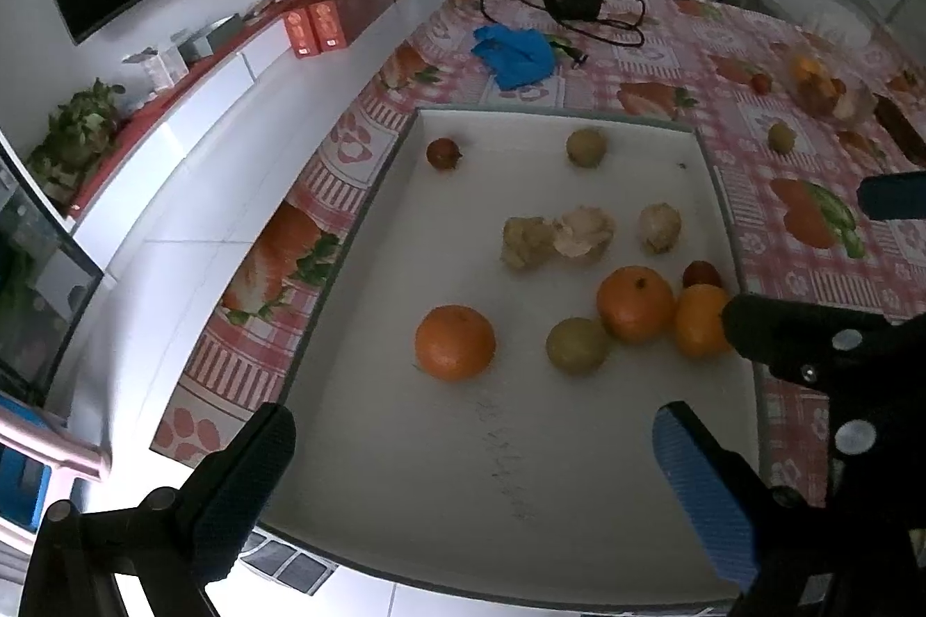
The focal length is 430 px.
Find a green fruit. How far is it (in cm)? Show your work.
Location: (578, 344)
Opposite edges: (546, 346), (610, 346)
Size in pixels = 610 - 546 = 64 px
Physical size: about 3.0 cm
Depth = focal length * physical size / size in pixels = 430 * 3.0 / 64 = 20.2 cm
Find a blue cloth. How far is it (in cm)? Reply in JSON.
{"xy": [519, 56], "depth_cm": 38.7}
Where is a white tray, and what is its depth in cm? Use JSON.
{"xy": [516, 483], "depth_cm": 17.0}
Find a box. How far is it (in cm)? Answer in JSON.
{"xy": [299, 28], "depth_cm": 174.5}
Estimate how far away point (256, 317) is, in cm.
22.1
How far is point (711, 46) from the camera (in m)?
0.423
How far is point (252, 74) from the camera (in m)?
1.595
